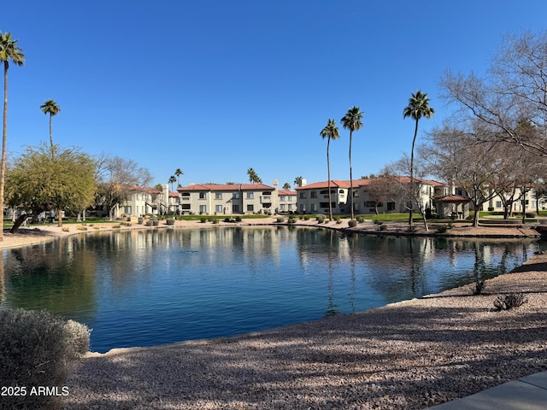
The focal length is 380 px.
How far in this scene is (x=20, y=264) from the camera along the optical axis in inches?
1097

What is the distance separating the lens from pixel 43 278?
22297 mm

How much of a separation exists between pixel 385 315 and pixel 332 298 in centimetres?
528

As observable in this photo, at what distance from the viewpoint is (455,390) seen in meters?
5.50

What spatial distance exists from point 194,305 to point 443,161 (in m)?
41.5

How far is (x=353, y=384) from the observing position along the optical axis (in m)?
6.22

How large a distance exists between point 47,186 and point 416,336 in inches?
1819

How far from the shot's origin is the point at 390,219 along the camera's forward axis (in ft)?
224

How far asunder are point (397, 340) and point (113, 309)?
39.1 ft

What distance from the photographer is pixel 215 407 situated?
576 cm

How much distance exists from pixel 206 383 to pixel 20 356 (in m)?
3.10

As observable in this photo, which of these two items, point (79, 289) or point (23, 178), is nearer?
point (79, 289)

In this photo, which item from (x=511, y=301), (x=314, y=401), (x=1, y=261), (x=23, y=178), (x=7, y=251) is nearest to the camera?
(x=314, y=401)

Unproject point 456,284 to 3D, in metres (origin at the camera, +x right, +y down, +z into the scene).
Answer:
(9.35, 4.03, 19.50)

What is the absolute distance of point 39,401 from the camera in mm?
5039

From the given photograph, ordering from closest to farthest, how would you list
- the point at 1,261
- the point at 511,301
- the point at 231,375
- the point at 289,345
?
the point at 231,375
the point at 289,345
the point at 511,301
the point at 1,261

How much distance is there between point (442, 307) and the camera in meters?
12.4

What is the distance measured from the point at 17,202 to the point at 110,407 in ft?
157

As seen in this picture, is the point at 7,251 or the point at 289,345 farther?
the point at 7,251

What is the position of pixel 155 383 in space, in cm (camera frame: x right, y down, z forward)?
(-215, 325, 698)

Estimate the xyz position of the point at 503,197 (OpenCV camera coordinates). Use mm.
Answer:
(35604, -1123, 59094)

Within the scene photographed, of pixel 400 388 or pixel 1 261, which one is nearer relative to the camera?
pixel 400 388

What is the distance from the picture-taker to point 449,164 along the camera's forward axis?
44.9m
